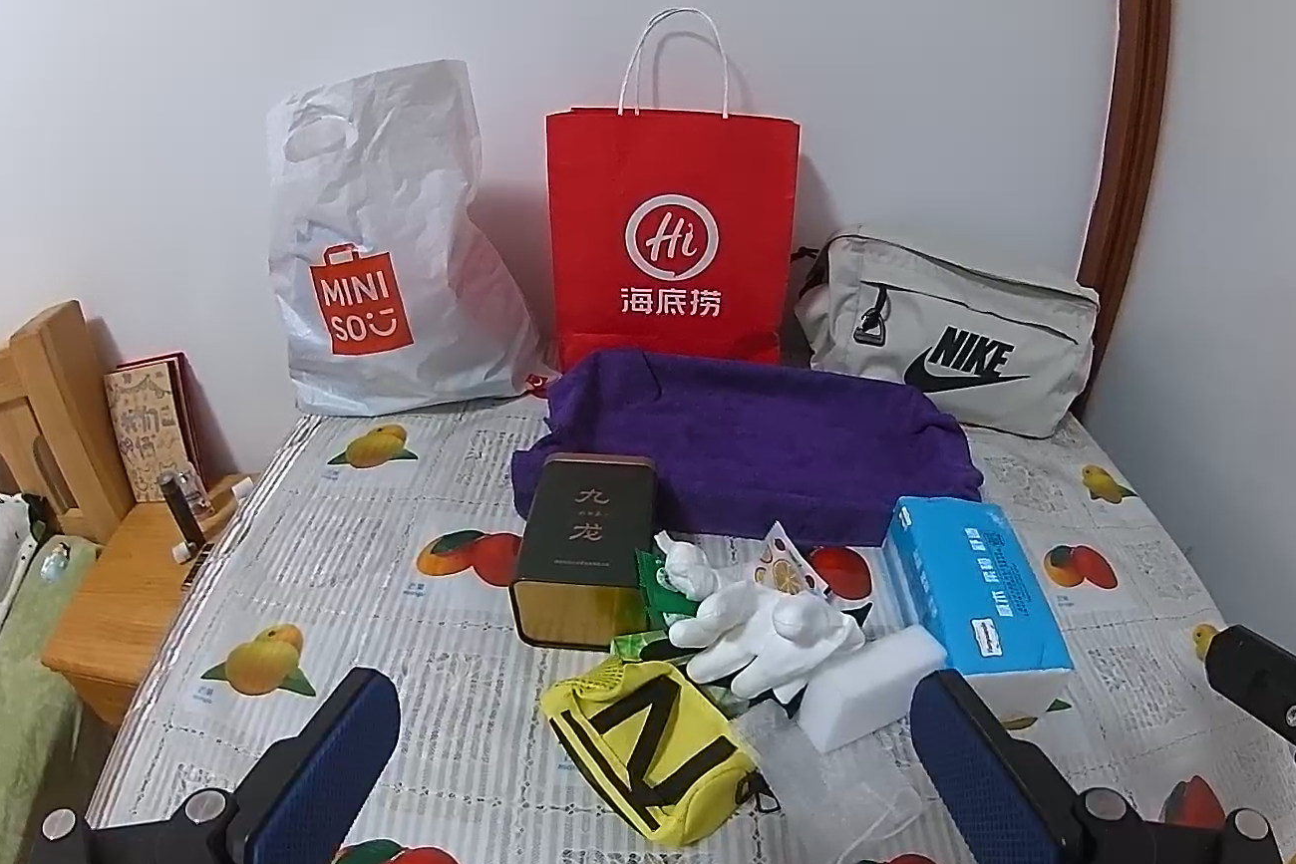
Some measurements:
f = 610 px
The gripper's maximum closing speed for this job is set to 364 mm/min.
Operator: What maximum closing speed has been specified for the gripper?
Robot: 364 mm/min
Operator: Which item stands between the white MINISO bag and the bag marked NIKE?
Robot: A red paper bag with white handles stands between them.
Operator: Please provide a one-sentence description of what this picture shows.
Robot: Two gripper fingers extend over a covered surface holding several bags, a folded cloth, a tin, a blue package, white gloves and other small items, with a plain wall behind them.
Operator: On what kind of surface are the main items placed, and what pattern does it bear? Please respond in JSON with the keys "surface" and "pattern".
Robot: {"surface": "cloth-covered flat surface", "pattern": "fruit"}
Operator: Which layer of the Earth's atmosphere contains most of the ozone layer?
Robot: The stratosphere
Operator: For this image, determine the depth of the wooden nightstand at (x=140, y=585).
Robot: 22.7 inches
